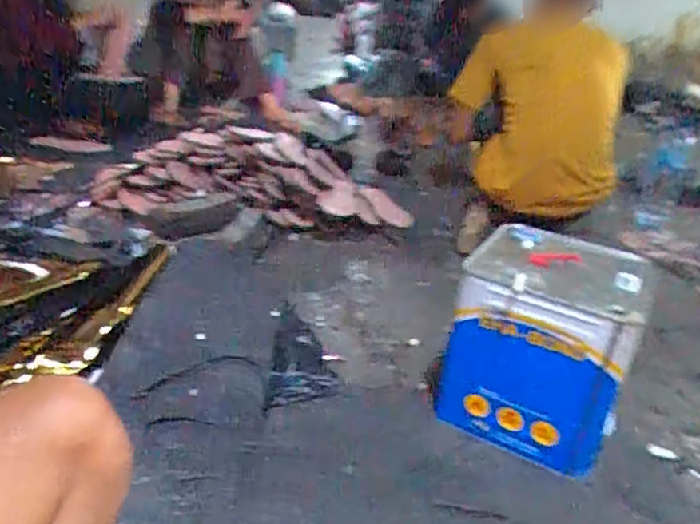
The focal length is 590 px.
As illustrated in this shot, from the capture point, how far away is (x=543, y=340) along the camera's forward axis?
0.774 meters

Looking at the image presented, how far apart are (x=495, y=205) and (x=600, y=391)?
1.071 meters

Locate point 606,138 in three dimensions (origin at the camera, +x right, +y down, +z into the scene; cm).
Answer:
(70.1, -33.8, 160.9)

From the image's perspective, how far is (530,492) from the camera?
30.99 inches

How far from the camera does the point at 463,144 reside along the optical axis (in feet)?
5.147

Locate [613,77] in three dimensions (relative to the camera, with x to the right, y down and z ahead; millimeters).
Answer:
(623, -436, 1390)

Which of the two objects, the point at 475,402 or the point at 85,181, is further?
the point at 85,181

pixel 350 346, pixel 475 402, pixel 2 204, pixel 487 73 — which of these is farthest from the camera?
pixel 2 204

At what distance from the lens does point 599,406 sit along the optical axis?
77.5 cm

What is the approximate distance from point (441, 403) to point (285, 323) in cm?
33.5

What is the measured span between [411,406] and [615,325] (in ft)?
1.132

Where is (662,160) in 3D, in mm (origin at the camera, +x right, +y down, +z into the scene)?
(872, -285, 1641)

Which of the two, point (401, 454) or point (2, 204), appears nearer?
point (401, 454)

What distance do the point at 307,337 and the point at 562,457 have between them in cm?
46.1

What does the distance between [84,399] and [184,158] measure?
1144 mm

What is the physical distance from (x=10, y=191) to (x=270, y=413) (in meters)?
1.101

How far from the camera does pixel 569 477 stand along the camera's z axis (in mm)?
795

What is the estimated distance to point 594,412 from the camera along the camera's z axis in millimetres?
780

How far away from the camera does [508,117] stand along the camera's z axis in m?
1.420

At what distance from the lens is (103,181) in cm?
152.7

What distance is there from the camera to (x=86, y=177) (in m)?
1.558

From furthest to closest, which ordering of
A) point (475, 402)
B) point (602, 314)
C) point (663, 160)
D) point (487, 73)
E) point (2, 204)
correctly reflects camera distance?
1. point (663, 160)
2. point (2, 204)
3. point (487, 73)
4. point (475, 402)
5. point (602, 314)

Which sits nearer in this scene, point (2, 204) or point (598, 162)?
point (2, 204)
